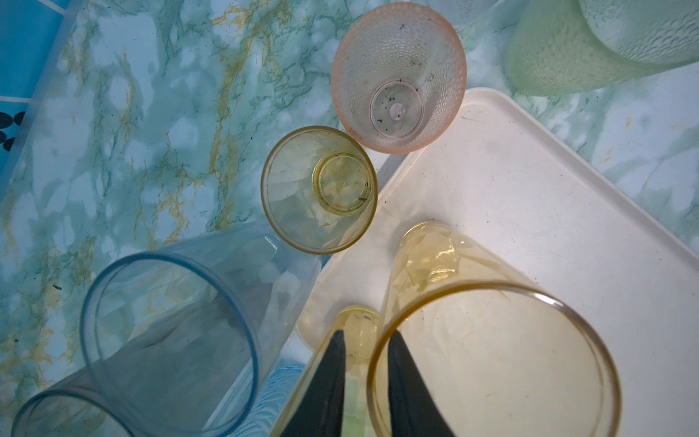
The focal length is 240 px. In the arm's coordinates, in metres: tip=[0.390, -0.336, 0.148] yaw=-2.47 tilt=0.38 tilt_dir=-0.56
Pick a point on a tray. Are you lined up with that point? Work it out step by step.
Tray: pixel (496, 179)
Going straight down, the gripper lands at: (362, 344)
Offset right in the picture ~ 0.096 m
Offset up in the picture ~ 0.057 m
Picture right, in the arm's axes = (cos(yaw), sin(yaw)) = (cos(-2.47), sin(-2.47)) = (-0.783, -0.622)
Picture up, in the arm's axes = (-sin(yaw), cos(yaw)) = (0.622, -0.783)
Move = offset right * picture right + offset up * picture up = 0.096 * (-0.783, -0.622) + 0.057 * (0.622, -0.783) = (-0.040, -0.104) m
Target = tip + move = (0.390, -0.336) + (-0.040, -0.104) = (0.350, -0.440) m
Distance to move = sqrt((-0.040)**2 + (-0.104)**2) = 0.111 m
Lined up (within 0.02 m)? 0.111 >= 0.02, so no
